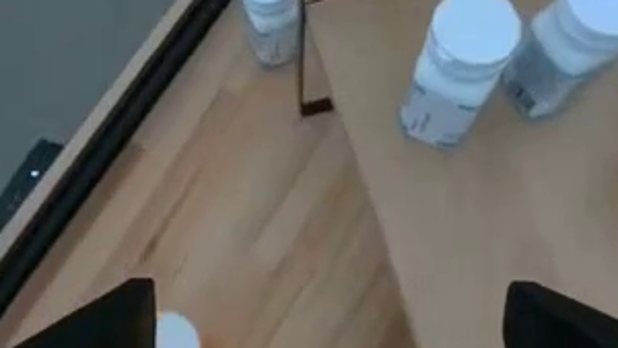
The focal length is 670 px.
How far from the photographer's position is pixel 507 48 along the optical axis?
0.973 feet

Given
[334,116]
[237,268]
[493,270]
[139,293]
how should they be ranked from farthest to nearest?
1. [334,116]
2. [237,268]
3. [493,270]
4. [139,293]

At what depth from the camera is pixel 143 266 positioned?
0.496m

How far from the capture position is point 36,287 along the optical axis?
0.490 meters

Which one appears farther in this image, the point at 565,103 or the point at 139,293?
the point at 565,103

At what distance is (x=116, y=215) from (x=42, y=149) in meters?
0.462

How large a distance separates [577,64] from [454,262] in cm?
11.3

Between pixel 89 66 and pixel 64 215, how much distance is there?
106.8cm

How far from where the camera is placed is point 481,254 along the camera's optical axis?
1.145 ft

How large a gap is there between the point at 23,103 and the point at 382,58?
127.0 cm

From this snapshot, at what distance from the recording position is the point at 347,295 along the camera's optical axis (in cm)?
48.9

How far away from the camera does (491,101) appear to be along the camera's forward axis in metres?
0.378

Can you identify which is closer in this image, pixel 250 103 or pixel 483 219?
pixel 483 219

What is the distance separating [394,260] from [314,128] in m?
0.207

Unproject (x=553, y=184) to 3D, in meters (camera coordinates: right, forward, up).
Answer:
(0.130, 0.362, -0.006)

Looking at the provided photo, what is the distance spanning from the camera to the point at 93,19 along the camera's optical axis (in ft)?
5.016

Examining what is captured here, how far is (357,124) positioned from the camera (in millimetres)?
373

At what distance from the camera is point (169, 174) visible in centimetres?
52.1

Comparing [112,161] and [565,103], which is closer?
[565,103]

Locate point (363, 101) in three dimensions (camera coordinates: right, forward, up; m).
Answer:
(0.030, 0.378, 0.040)

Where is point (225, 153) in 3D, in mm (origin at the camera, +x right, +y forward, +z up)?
(-67, 527, 16)

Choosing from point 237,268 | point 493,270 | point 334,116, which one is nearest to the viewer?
point 493,270

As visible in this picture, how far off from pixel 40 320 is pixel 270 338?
6.77 inches
